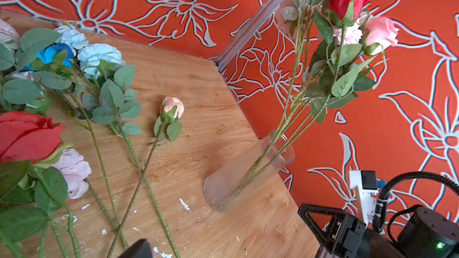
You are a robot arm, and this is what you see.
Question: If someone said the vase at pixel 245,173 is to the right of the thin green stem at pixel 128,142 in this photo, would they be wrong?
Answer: no

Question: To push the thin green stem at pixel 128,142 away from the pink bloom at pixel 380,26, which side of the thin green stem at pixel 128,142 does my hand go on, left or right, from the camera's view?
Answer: right

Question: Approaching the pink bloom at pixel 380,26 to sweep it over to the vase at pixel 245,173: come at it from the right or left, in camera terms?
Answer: right

